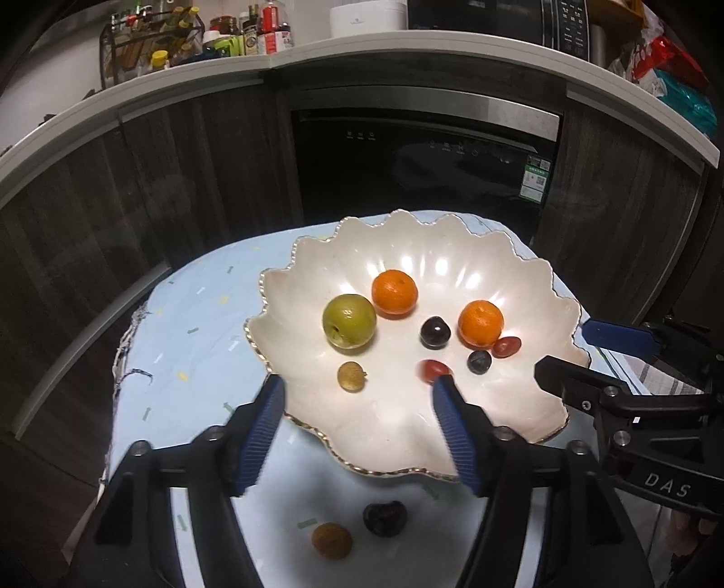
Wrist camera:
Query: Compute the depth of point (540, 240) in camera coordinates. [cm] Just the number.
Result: 44.5
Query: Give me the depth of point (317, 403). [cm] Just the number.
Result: 19.2
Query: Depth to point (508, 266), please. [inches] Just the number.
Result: 10.5
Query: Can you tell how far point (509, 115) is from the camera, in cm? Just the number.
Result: 33.0
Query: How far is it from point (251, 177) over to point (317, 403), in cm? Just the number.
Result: 60.7
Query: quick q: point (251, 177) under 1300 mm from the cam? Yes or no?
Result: yes
